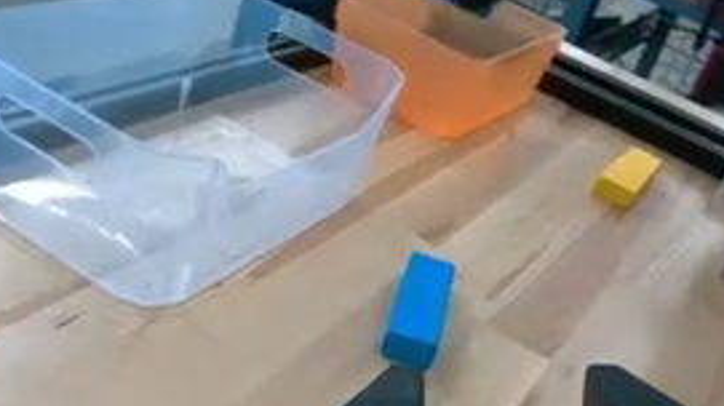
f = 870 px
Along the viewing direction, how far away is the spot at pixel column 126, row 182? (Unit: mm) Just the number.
359

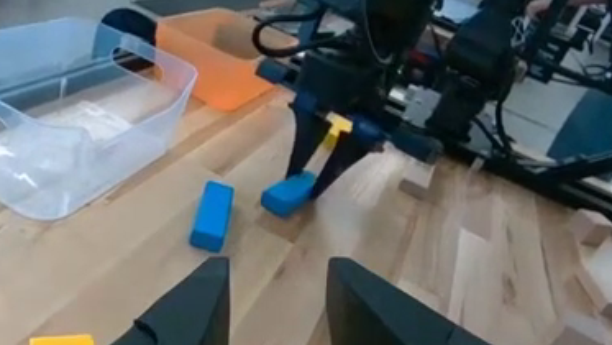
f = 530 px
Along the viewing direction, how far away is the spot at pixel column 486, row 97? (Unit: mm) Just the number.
720

